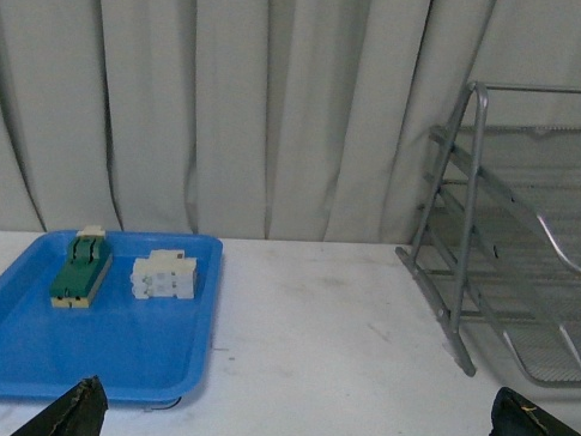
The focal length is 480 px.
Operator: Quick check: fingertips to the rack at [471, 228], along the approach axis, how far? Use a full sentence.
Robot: In the gripper's forward direction, the gap from the tips to the rack at [471, 228] measures 0.364 m.
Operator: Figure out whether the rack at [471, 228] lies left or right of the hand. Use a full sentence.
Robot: To line up with the rack at [471, 228], the gripper must shift right.
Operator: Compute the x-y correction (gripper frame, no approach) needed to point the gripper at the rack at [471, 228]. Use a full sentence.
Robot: To center the rack at [471, 228] on the tool axis, the gripper moves 0.216 m to the right and 0.122 m down.
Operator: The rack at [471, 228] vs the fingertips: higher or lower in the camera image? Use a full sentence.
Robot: The rack at [471, 228] is higher in the camera image.
